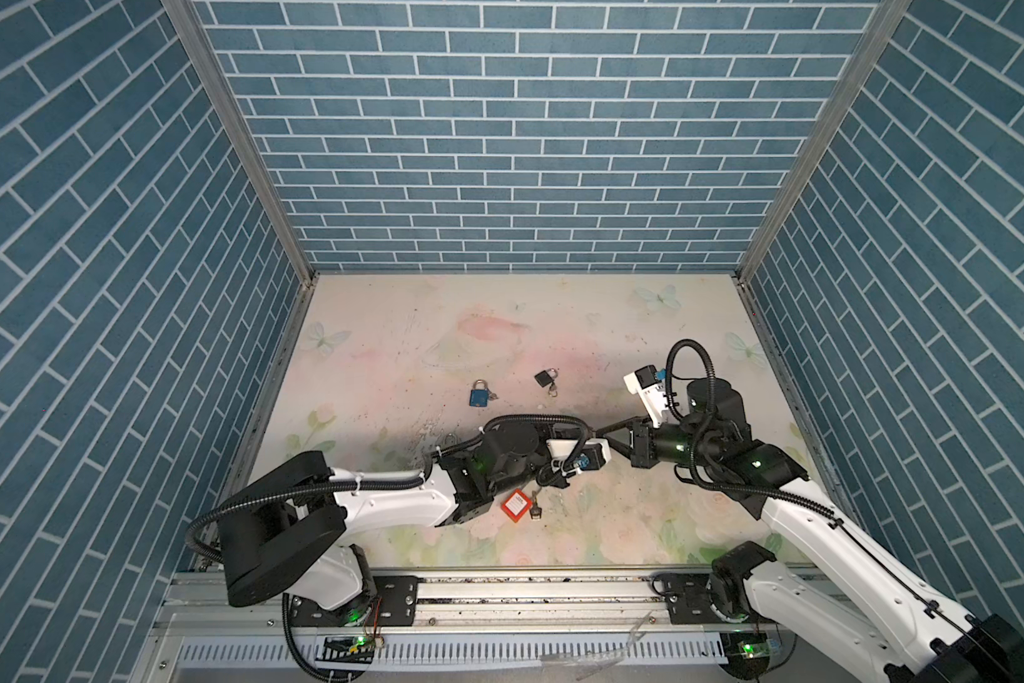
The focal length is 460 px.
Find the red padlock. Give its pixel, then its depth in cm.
(517, 505), 83.9 cm
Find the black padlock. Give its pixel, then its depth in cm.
(544, 378), 102.6 cm
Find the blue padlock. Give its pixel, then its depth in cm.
(478, 395), 99.3 cm
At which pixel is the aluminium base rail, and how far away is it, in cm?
(640, 625), 73.2 cm
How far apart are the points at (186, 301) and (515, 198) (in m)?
0.69
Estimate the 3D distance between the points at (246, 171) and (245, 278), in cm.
23.2
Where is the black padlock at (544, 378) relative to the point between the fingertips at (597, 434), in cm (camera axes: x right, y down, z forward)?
-6.7, -5.4, 26.9
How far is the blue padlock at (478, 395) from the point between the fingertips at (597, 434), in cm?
31.7
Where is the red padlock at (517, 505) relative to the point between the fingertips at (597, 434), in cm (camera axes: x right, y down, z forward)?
-13.1, 15.1, 8.1
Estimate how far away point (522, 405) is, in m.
0.99
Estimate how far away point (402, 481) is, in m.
0.54
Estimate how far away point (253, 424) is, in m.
1.01
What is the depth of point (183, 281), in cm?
79.7
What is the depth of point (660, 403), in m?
0.70
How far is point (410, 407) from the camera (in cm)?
98.5
